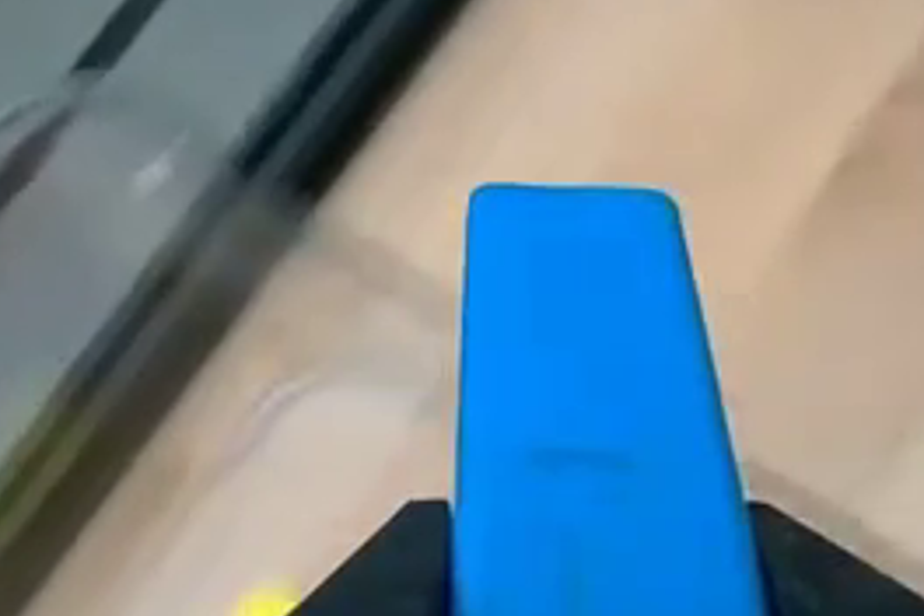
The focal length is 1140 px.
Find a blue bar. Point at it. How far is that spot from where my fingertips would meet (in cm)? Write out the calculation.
Where the fingertips would meet: pixel (583, 572), depth ≈ 11.0 cm
Blue bar: pixel (572, 435), depth ≈ 10.1 cm
Ahead = object depth - fingertip depth = 10.1 - 11.0 = -0.9 cm
Right of the fingertips ≈ -0.2 cm
Down from the fingertips ≈ -1.4 cm
Distance = √(ahead² + right² + down²) = √((-0.9)² + (-0.2)² + (-1.4)²) = 1.7 cm
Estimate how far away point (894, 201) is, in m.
0.250
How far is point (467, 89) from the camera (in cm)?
30.1
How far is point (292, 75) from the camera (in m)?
0.300
